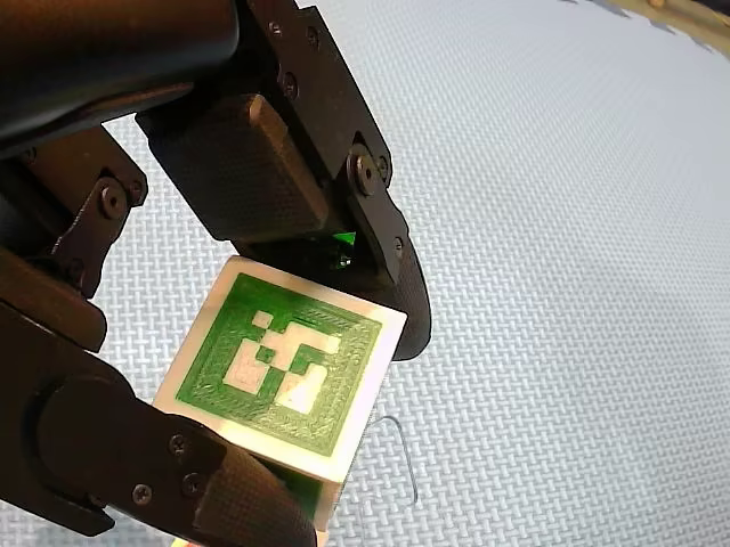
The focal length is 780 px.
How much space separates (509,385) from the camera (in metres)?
0.267

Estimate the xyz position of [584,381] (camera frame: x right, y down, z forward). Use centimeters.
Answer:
(10.4, 2.6, 27.5)

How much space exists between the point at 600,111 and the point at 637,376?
0.201 metres

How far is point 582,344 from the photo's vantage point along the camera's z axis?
0.287m

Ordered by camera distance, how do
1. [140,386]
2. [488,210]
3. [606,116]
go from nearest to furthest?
[140,386], [488,210], [606,116]

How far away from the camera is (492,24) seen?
17.84 inches

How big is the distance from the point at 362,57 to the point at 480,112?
0.068m

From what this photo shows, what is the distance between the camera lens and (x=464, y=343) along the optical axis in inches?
10.81

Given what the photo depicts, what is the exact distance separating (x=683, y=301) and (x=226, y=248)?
210 mm

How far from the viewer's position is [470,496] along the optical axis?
9.26 inches

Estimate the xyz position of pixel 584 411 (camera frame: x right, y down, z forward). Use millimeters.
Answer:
(101, 37, 266)

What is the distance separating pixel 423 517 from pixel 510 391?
0.206ft

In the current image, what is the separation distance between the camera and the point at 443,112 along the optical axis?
1.205 ft

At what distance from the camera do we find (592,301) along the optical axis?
0.304m

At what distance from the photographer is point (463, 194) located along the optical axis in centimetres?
32.8

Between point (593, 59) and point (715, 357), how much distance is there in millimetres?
250

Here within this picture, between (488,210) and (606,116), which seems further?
(606,116)

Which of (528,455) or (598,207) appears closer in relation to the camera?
(528,455)

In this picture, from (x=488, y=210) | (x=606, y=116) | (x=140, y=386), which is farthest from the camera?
(x=606, y=116)

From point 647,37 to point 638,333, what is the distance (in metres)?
0.358

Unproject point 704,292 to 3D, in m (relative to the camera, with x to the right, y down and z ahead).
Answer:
(0.193, -0.010, 0.329)

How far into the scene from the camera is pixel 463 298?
28.9 cm
